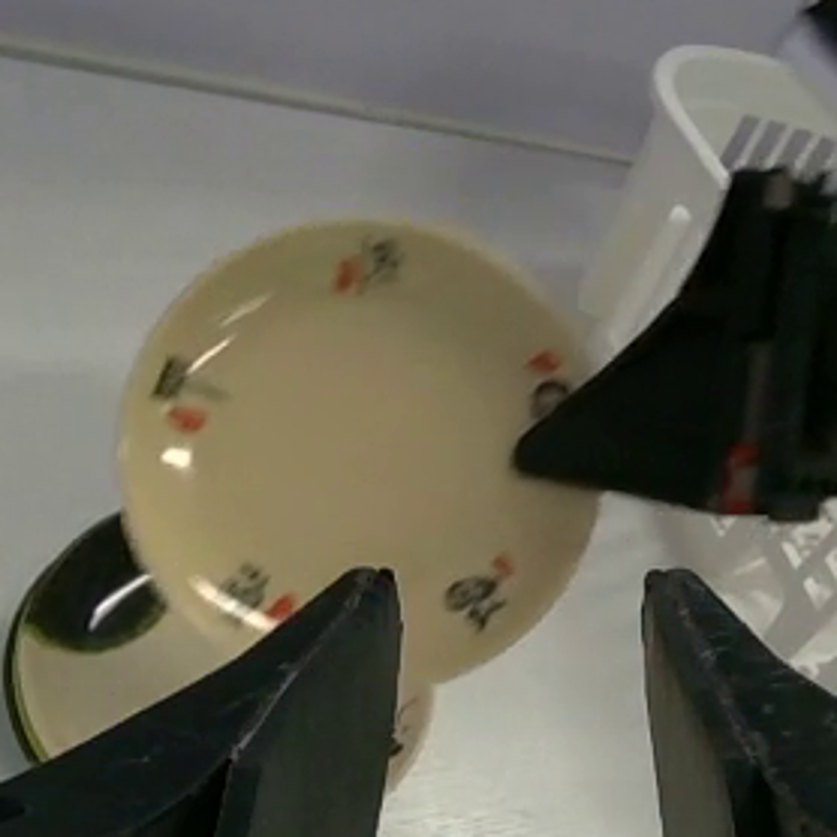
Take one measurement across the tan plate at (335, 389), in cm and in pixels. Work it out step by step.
True span: about 14.5 cm
Opposite edges: (128, 396), (593, 497)
Apparent span = sqrt((593 - 128)^2 + (497 - 396)^2) = 476 px
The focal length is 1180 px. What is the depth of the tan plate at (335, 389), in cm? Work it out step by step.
Depth = focal length * true span / apparent span = 1180 * 14.5 / 476 = 35.9 cm
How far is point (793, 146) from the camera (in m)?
0.74
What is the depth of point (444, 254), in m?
0.37
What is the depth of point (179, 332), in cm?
35.7
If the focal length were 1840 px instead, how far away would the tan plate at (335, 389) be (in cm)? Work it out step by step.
Depth = focal length * true span / apparent span = 1840 * 14.5 / 476 = 56.1 cm
